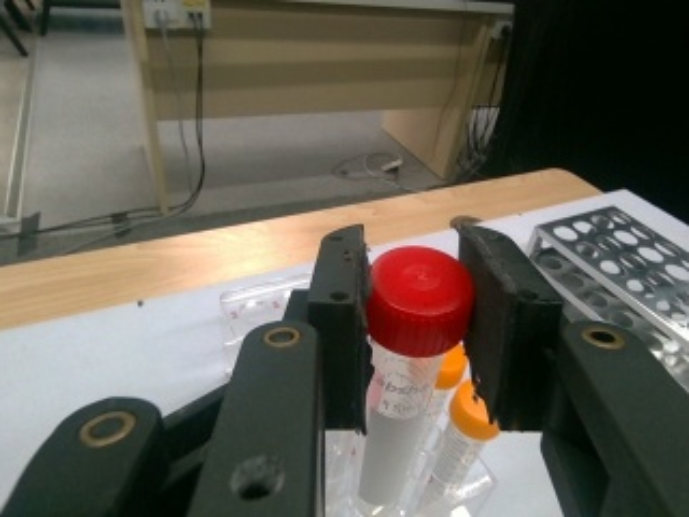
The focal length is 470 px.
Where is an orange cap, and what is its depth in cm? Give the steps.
Position in the image: (470, 416)
Opposite edges: (456, 392), (485, 439)
Span in the image = √((485 - 456)² + (439 - 392)²) = 55 px
Physical span ≈ 2.0 cm
Depth = focal length × physical span / span in the image = 470 × 2.0 / 55 = 17.1 cm
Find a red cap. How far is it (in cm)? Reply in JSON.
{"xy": [423, 296], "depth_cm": 9.7}
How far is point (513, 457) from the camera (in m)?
0.29
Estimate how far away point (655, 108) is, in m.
1.12
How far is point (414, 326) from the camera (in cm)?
9.3
